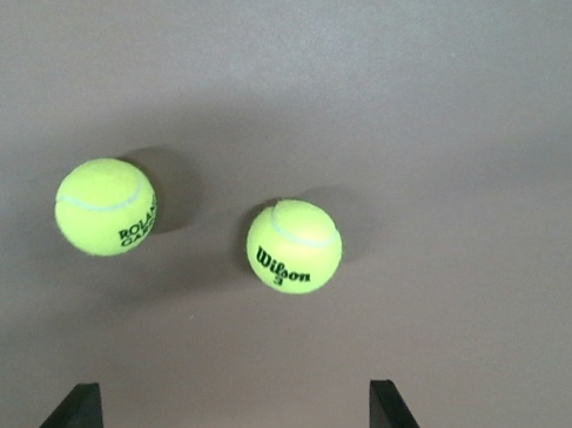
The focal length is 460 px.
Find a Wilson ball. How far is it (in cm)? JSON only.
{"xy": [294, 246], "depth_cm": 30.3}
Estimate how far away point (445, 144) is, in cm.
35.0
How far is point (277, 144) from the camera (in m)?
0.34
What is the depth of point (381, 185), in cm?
35.7
